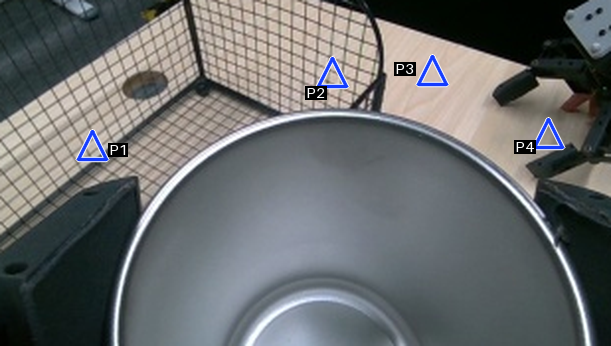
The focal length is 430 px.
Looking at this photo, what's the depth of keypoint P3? 0.485 meters.
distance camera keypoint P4 0.422 meters.
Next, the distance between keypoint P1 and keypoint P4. 0.445 meters.
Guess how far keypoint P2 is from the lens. 0.483 meters.
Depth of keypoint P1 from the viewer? 0.407 meters.
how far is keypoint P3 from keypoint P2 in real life 0.112 meters.
